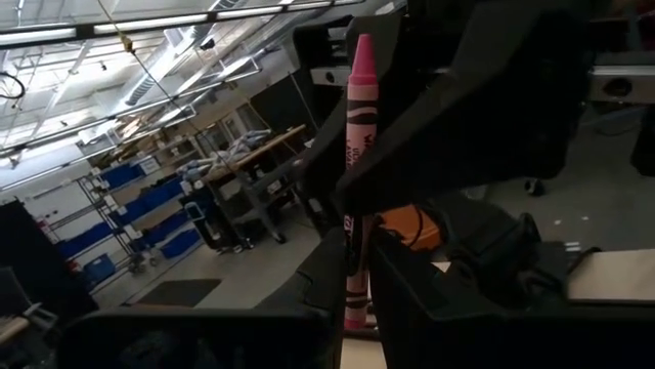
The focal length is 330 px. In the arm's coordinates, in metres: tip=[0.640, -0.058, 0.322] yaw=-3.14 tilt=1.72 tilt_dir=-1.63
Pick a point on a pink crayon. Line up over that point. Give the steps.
Pink crayon: at (362, 81)
Spot straight below the gripper: (360, 245)
Error right in the image ~ 0.019 m
Error up in the image ~ -0.011 m, ignoring height (the point only appears above the landing spot because of the viewpoint)
Image right, in the arm's axes = (cos(yaw), sin(yaw)) = (cos(-3.14), sin(-3.14)) = (-1.000, -0.002)
Image up, in the arm's axes = (-sin(yaw), cos(yaw)) = (0.002, -1.000)
Move = error right * image right + error up * image up = 0.019 * (-1.000, -0.002) + (-0.011) * (0.002, -1.000) = (-0.019, 0.011) m
New position = tip + move = (0.640, -0.058) + (-0.019, 0.011) = (0.621, -0.047) m
Length of the move = sqrt((-0.019)**2 + 0.011**2) = 0.022 m
Lined up before the move (within 0.02 m)? 0.022 >= 0.02, so no
